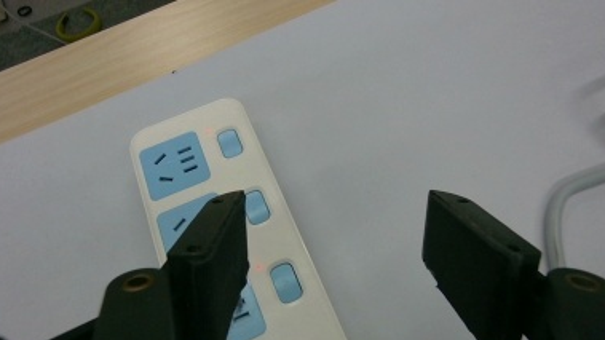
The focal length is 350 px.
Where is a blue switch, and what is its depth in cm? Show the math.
Pixel: (283, 275)
Edge pixels: (278, 265), (293, 300)
Apparent span = sqrt((293 - 278)^2 + (300 - 265)^2) = 38 px
Actual span: about 1.8 cm
Distance from the camera = focal length * actual span / apparent span = 350 * 1.8 / 38 = 16.6 cm
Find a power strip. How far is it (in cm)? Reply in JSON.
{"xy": [198, 157], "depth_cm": 19.6}
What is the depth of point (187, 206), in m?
0.18
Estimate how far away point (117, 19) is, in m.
1.23
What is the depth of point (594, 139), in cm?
22.4
